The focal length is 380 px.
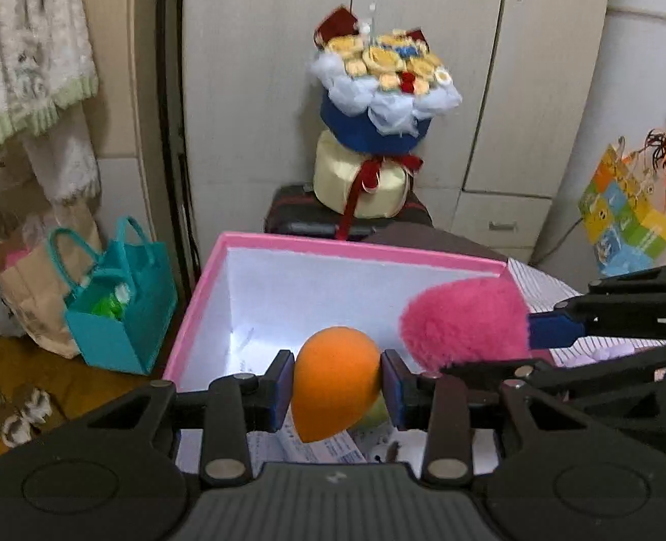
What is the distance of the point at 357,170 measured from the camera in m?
0.68

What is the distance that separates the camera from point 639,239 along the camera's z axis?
23.21 inches

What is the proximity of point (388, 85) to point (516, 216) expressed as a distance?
2.354 feet

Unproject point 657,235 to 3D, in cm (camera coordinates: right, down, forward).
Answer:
(66.4, -7.1, 56.2)

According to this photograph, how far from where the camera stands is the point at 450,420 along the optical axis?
0.08 meters

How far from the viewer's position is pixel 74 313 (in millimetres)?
667

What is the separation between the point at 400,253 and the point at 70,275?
859mm

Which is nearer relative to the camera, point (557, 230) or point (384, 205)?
point (384, 205)

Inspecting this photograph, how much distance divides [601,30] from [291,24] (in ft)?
2.72

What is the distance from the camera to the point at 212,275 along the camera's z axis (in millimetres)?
221

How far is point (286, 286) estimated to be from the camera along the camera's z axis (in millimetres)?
271

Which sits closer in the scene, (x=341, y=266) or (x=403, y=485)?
(x=403, y=485)

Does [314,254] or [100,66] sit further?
[100,66]

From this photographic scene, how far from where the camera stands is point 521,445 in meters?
0.06

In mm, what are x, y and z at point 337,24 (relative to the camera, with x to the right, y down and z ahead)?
(8, -428, 561)

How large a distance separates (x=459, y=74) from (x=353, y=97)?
41.0 cm

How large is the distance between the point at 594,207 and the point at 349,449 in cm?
85.8

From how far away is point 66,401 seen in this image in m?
0.87

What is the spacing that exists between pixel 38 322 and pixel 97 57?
0.68 metres

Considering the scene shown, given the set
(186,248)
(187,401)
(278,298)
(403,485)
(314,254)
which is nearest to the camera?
(403,485)

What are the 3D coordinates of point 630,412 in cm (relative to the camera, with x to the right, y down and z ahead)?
(8.5, 4.1, 7.8)

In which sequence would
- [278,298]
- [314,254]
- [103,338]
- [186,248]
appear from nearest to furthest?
[314,254] < [278,298] < [103,338] < [186,248]

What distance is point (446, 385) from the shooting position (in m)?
0.10
